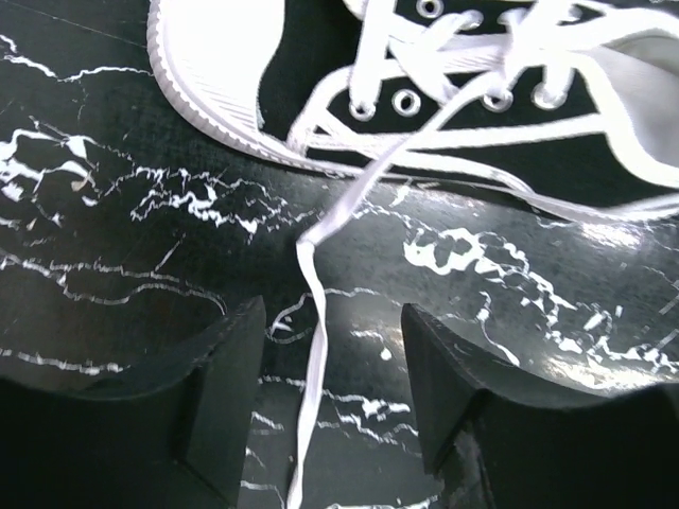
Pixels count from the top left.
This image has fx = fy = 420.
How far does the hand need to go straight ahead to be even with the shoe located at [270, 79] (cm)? The shoe located at [270, 79]: 6.6 cm.
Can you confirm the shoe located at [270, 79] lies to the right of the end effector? No.
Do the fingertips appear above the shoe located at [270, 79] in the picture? No.
